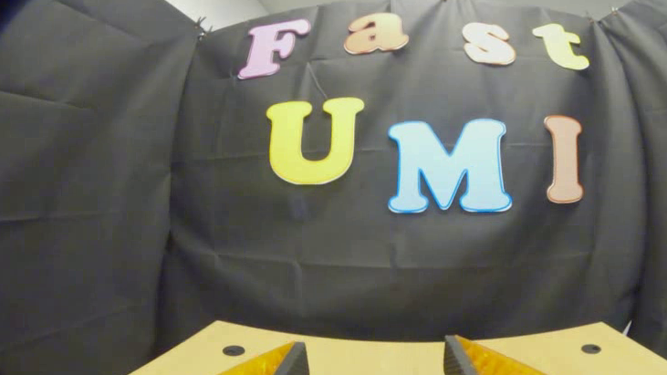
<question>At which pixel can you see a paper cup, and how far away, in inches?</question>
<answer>There isn't a paper cup in this view.</answer>
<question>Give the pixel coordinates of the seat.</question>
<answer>I don't see the seat anywhere in the frame.</answer>
<question>From where this photo was taken, how far away is the spot at (246, 247), in inches?</question>
<answer>47.1 inches, roughly.</answer>
<question>How far away does the wooden table near (376, 372) sit from the point where this was shot, in inches?</question>
<answer>It's about 23.5 inches away.</answer>
